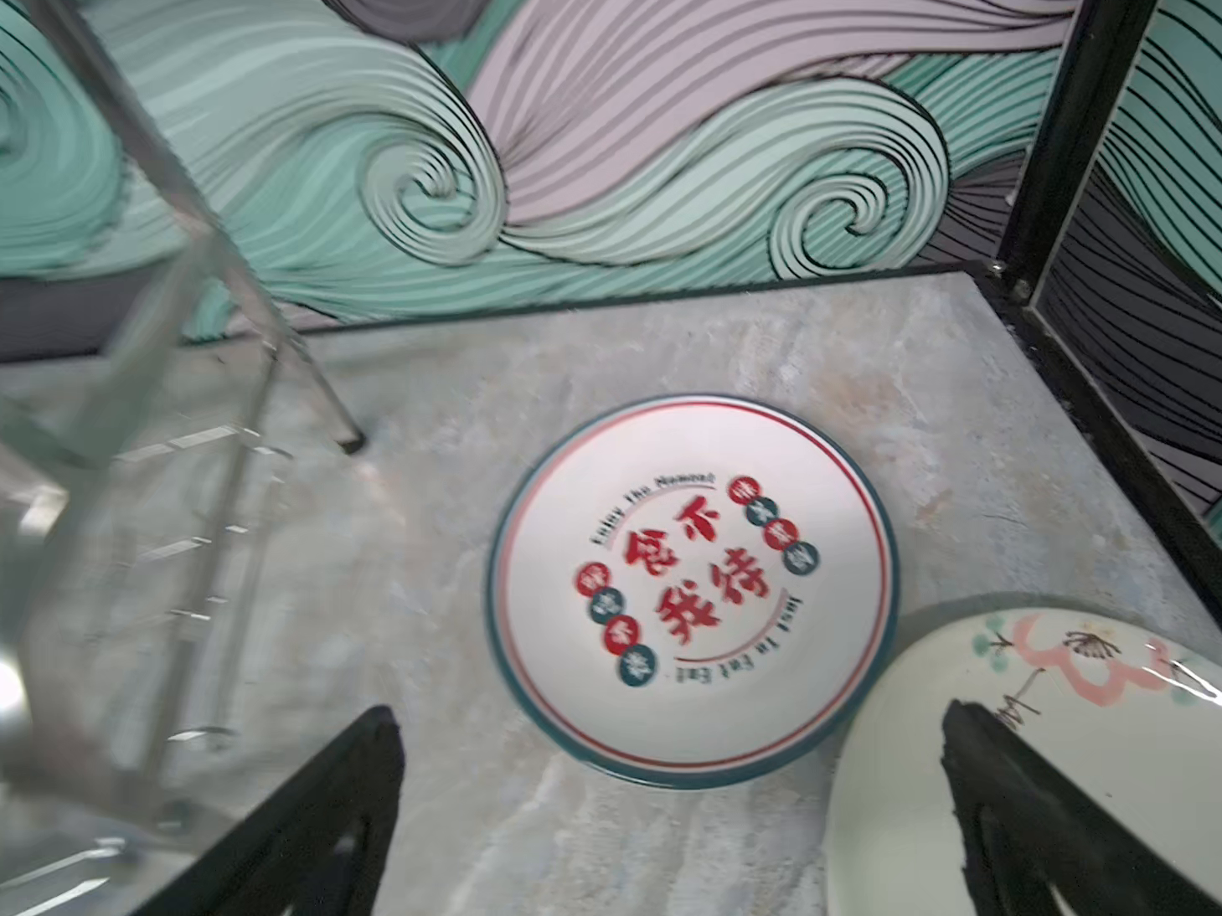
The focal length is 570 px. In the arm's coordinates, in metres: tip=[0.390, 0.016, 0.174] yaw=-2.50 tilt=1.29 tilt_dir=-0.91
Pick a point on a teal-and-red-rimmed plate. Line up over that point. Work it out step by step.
Teal-and-red-rimmed plate: pixel (693, 594)
Where the gripper would land: (705, 909)
Gap right in the image ≈ 0.001 m
Gap up in the image ≈ 0.114 m
Image right, in the arm's axes = (cos(yaw), sin(yaw)) = (cos(-2.50), sin(-2.50)) = (-0.801, -0.598)
Image up, in the arm's axes = (-sin(yaw), cos(yaw)) = (0.598, -0.801)
Move = gap right * image right + gap up * image up = 0.001 * (-0.801, -0.598) + 0.114 * (0.598, -0.801) = (0.067, -0.092) m
Goal = tip + move = (0.390, 0.016) + (0.067, -0.092) = (0.457, -0.076) m
Length of the move = sqrt(0.067^2 + (-0.092)^2) = 0.114 m
Already lined up (within 0.02 m)? 0.114 >= 0.02, so no
